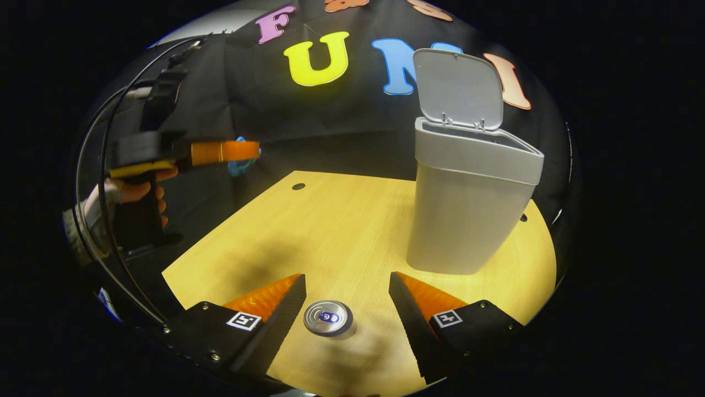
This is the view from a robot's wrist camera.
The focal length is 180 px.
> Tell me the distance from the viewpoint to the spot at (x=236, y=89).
521 mm.
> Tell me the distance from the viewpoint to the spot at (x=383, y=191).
532 mm.
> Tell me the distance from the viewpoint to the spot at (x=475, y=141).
138 mm.
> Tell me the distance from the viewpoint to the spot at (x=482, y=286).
231 mm.
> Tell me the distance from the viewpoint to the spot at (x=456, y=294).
236 mm.
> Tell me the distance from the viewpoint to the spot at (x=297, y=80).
473 mm.
